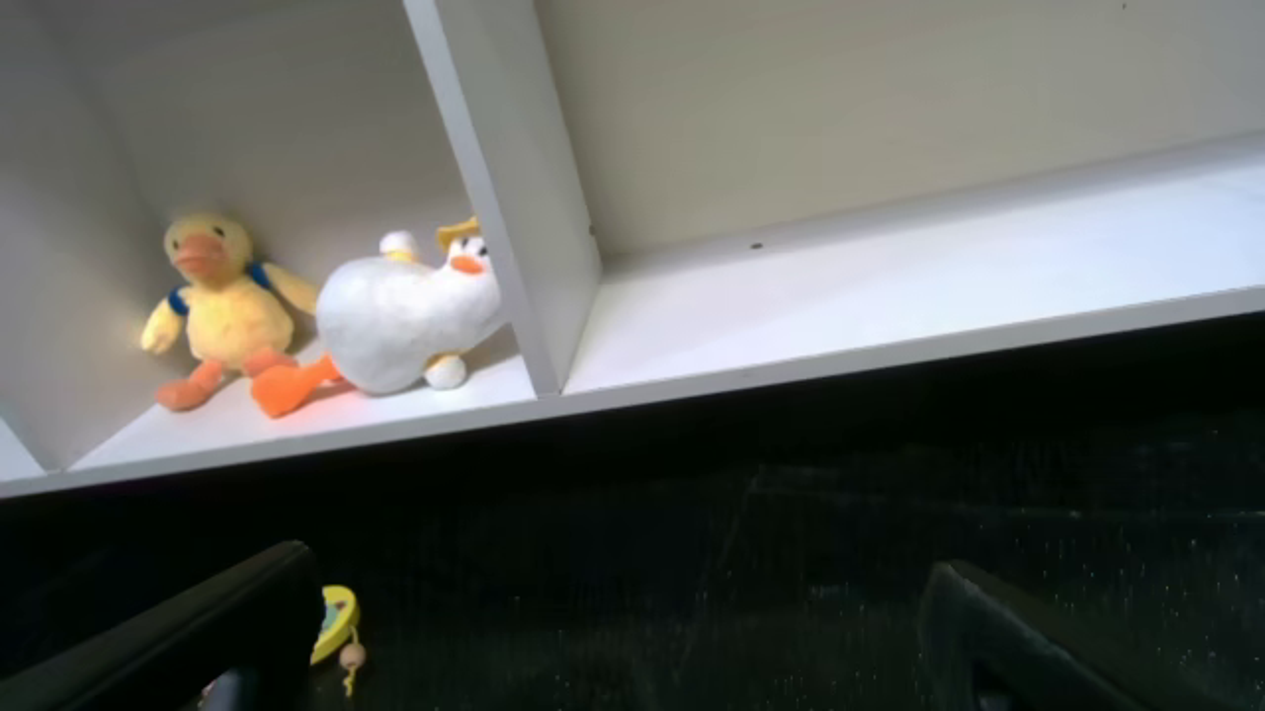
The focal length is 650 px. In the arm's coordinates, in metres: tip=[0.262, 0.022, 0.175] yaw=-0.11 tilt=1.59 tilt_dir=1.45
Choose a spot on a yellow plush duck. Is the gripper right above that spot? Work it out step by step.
Yellow plush duck: at (214, 297)
Going straight down, the gripper lands: below the image
Offset right in the image ≈ -0.293 m
Offset up in the image ≈ 0.322 m
Image right, in the arm's axes = (cos(yaw), sin(yaw)) = (cos(-0.11), sin(-0.11)) = (0.994, -0.110)
Image up, in the arm's axes = (-sin(yaw), cos(yaw)) = (0.110, 0.994)
Move = offset right × image right + offset up × image up = -0.293 × (0.994, -0.110) + 0.322 × (0.110, 0.994) = (-0.256, 0.352) m
New position = tip + move = (0.262, 0.022) + (-0.256, 0.352) = (0.006, 0.374) m
Distance to move = √((-0.256)² + 0.352²) = 0.435 m
Lined up (within 0.02 m)? 0.435 ≥ 0.02, so no
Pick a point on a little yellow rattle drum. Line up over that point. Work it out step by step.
Little yellow rattle drum: at (338, 631)
Going straight down, the gripper lands: below the image
Offset right in the image ≈ -0.195 m
Offset up in the image ≈ 0.152 m
Image right, in the arm's axes = (cos(yaw), sin(yaw)) = (cos(-0.11), sin(-0.11)) = (0.994, -0.110)
Image up, in the arm's axes = (-sin(yaw), cos(yaw)) = (0.110, 0.994)
Move = offset right × image right + offset up × image up = -0.195 × (0.994, -0.110) + 0.152 × (0.110, 0.994) = (-0.177, 0.173) m
New position = tip + move = (0.262, 0.022) + (-0.177, 0.173) = (0.085, 0.195) m
Distance to move = √((-0.177)² + 0.173²) = 0.248 m
Lined up before moving (within 0.02 m)? 0.248 ≥ 0.02, so no
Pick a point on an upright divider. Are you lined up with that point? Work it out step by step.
Upright divider: at (503, 178)
Going straight down, the gripper lands: below the image
Offset right in the image ≈ -0.056 m
Offset up in the image ≈ 0.220 m
Image right, in the arm's axes = (cos(yaw), sin(yaw)) = (cos(-0.11), sin(-0.11)) = (0.994, -0.110)
Image up, in the arm's axes = (-sin(yaw), cos(yaw)) = (0.110, 0.994)
Move = offset right × image right + offset up × image up = -0.056 × (0.994, -0.110) + 0.220 × (0.110, 0.994) = (-0.031, 0.225) m
New position = tip + move = (0.262, 0.022) + (-0.031, 0.225) = (0.231, 0.247) m
Distance to move = √((-0.031)² + 0.225²) = 0.227 m
Lined up (within 0.02 m)? 0.227 ≥ 0.02, so no
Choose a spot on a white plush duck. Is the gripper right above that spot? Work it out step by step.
White plush duck: at (396, 315)
Going straight down, the gripper lands: below the image
Offset right in the image ≈ -0.138 m
Offset up in the image ≈ 0.238 m
Image right, in the arm's axes = (cos(yaw), sin(yaw)) = (cos(-0.11), sin(-0.11)) = (0.994, -0.110)
Image up, in the arm's axes = (-sin(yaw), cos(yaw)) = (0.110, 0.994)
Move = offset right × image right + offset up × image up = -0.138 × (0.994, -0.110) + 0.238 × (0.110, 0.994) = (-0.111, 0.252) m
New position = tip + move = (0.262, 0.022) + (-0.111, 0.252) = (0.151, 0.274) m
Distance to move = √((-0.111)² + 0.252²) = 0.275 m
Lined up (within 0.02 m)? 0.275 ≥ 0.02, so no
